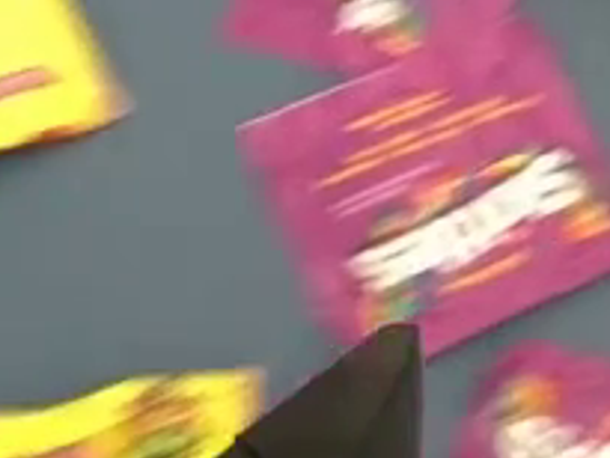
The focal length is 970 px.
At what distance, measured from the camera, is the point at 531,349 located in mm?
229

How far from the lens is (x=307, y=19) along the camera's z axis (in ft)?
0.850

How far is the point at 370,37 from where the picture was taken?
0.838 ft

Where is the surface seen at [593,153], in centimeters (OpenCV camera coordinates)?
(7.5, -2.0, 24.1)

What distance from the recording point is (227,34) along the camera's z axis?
0.857 feet

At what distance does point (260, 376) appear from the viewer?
233 millimetres

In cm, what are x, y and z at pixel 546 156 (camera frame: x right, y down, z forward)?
(6.2, -1.9, 24.1)

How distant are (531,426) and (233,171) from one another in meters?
0.096

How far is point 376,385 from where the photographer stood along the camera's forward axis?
8.7 centimetres

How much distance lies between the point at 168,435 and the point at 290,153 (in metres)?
0.075

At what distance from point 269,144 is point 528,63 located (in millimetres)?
71

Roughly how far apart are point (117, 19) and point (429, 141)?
0.291ft

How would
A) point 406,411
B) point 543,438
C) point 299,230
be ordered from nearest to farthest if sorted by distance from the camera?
point 406,411 < point 543,438 < point 299,230

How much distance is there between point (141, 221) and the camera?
0.809 feet

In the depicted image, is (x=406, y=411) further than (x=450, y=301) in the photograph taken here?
No

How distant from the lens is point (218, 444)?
0.215m

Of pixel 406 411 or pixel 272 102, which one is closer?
pixel 406 411

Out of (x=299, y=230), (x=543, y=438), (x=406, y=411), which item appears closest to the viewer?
(x=406, y=411)

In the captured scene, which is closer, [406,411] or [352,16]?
[406,411]

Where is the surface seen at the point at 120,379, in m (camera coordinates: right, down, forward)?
(-0.041, 0.034, 0.235)

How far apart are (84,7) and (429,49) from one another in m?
0.091

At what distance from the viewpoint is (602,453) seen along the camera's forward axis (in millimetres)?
217

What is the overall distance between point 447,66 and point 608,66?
0.146ft
